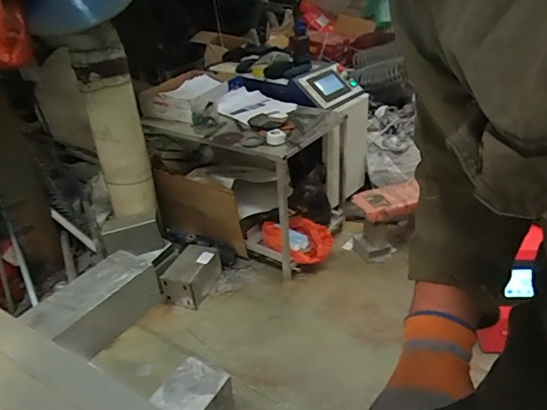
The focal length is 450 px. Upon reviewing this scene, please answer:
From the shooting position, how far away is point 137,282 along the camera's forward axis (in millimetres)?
858

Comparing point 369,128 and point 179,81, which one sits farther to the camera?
point 369,128

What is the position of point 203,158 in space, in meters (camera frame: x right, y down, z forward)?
(-0.435, -0.287, 2.789)

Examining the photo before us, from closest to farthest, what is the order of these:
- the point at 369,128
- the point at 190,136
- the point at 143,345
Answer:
1. the point at 143,345
2. the point at 190,136
3. the point at 369,128

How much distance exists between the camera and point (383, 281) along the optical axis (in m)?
1.87

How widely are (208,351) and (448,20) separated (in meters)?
1.52

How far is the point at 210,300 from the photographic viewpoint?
1.82 m

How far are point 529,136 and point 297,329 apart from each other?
5.064 feet

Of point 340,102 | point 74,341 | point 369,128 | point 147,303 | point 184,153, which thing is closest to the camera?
point 74,341

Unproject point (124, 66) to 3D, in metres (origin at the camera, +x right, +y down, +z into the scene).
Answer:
(-0.580, -0.539, 1.739)

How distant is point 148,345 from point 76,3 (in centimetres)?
117.7

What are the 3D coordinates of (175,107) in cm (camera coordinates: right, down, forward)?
(-40.9, -41.0, 188.1)

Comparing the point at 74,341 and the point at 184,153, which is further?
the point at 184,153

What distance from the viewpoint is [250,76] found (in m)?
2.19

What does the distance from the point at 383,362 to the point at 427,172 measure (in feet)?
3.97

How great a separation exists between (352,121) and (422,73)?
6.177 ft

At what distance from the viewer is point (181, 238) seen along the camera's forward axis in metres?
2.06

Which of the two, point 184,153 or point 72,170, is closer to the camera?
point 72,170

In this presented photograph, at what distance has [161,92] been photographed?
2.08m

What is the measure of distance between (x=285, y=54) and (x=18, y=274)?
1.59 meters

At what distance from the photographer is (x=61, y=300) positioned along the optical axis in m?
0.80

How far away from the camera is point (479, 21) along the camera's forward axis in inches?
9.73

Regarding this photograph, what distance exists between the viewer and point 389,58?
2.68 meters
